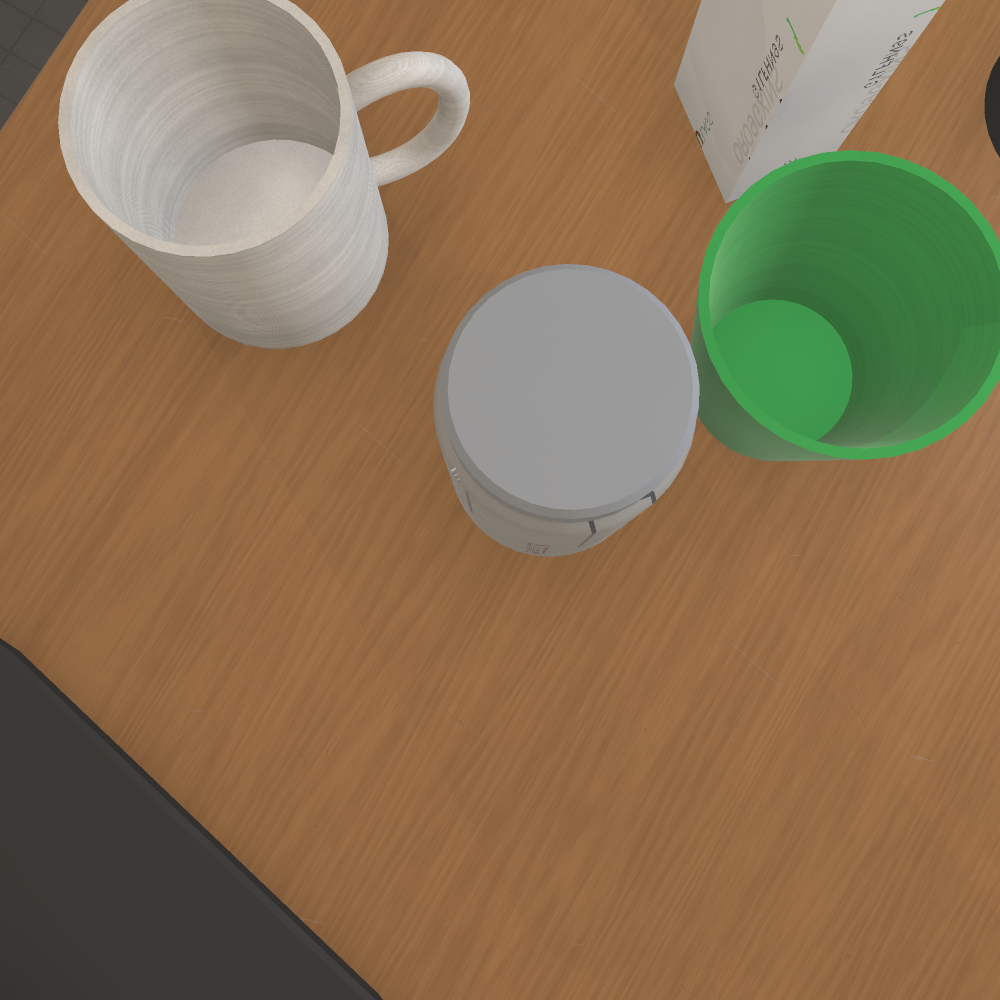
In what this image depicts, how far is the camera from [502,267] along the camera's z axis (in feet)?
1.233

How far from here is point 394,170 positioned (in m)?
0.353

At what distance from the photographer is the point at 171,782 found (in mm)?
355

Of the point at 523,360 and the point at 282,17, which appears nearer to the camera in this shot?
the point at 523,360

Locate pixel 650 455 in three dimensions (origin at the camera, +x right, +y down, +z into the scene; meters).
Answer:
(0.036, -0.011, 0.250)

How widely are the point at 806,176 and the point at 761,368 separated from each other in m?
0.088

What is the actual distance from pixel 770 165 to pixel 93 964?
350 mm

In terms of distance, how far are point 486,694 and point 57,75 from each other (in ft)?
0.908

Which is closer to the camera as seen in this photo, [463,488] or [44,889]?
[463,488]

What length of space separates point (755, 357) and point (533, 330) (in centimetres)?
14.1

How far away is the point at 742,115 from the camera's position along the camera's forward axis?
0.334 metres

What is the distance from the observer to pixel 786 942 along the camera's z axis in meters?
0.349

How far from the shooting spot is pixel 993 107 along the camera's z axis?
1.232ft

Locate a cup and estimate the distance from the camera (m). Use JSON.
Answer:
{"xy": [846, 312], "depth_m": 0.358}

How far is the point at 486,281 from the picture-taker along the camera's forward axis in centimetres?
37.5

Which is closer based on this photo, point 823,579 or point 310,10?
point 823,579

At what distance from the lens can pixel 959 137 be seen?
381 millimetres

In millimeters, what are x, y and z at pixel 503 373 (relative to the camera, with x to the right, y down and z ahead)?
(1, -31, 253)
